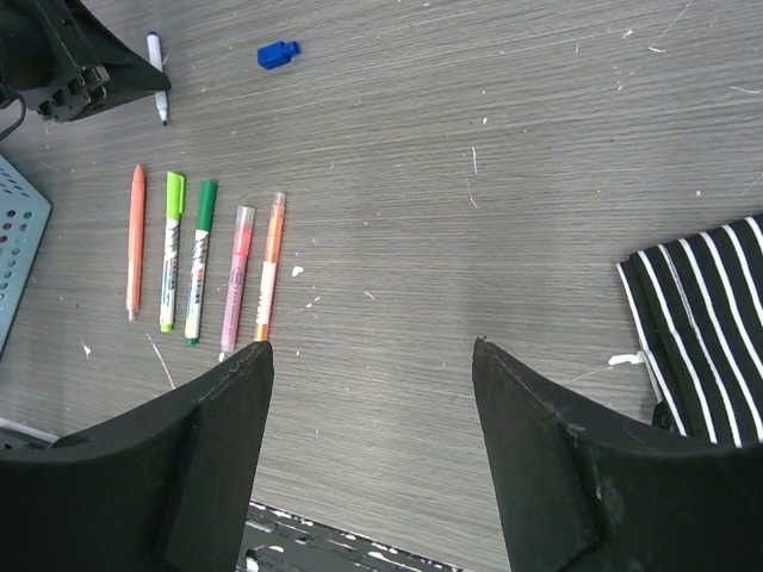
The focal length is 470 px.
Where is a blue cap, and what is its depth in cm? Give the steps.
Pixel: (277, 53)
Endpoints: (258, 61), (300, 47)
Size in pixels = sqrt((300 - 258)**2 + (61 - 47)**2) = 44 px
Real size ~ 3.5 cm
Distance = focal length * real size / size in pixels = 470 * 3.5 / 44 = 37.4 cm
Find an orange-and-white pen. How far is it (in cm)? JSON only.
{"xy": [270, 265], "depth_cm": 36.2}
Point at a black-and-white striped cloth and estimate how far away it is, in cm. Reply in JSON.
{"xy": [705, 322], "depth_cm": 22.7}
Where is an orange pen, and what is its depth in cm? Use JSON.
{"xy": [135, 242], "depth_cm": 43.0}
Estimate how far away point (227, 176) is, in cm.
38.9
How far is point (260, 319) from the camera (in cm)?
36.7
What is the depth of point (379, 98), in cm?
32.4
